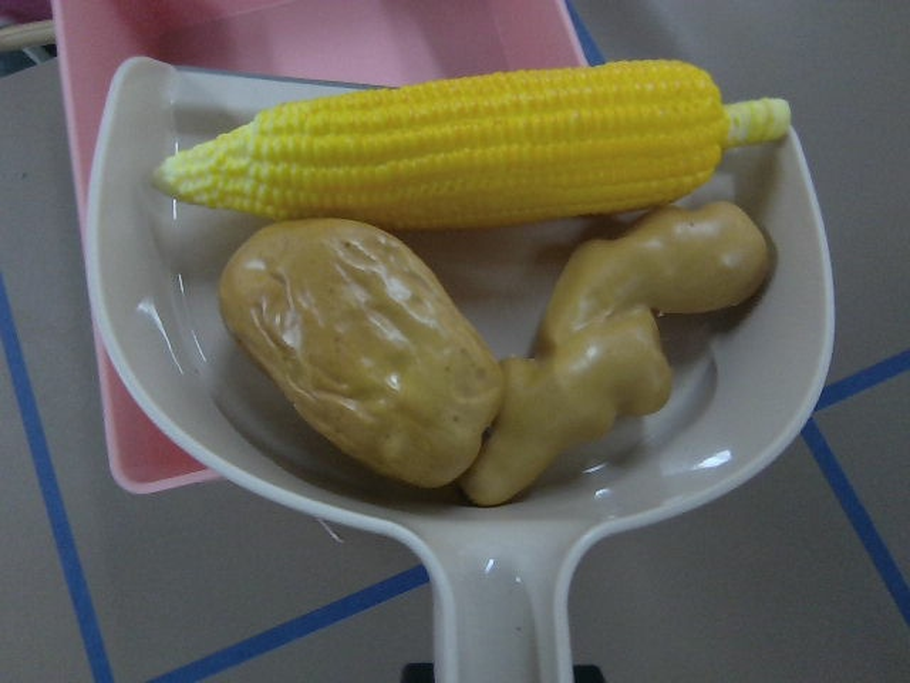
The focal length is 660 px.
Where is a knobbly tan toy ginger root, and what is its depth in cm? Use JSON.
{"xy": [599, 369], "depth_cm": 18.3}
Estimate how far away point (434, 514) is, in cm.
16.7
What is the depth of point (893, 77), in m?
0.41
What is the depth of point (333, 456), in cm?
18.1
